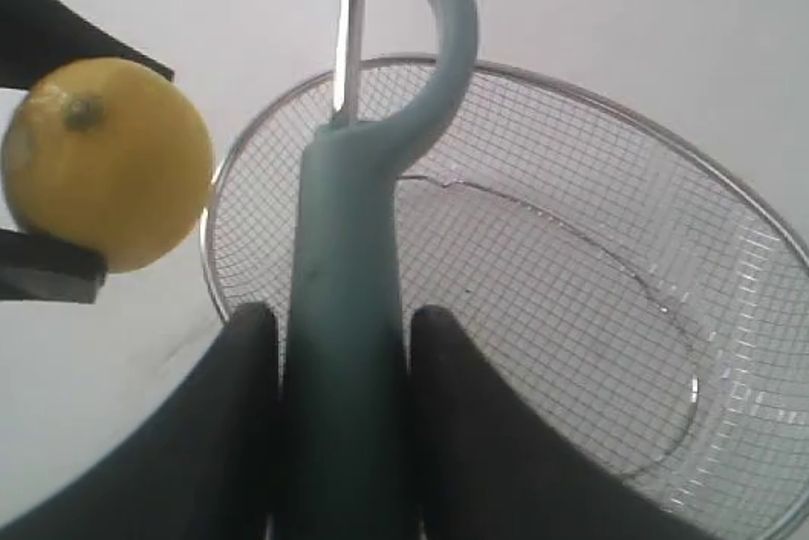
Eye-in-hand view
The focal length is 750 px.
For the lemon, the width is 5.5 cm.
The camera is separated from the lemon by 19.1 cm.
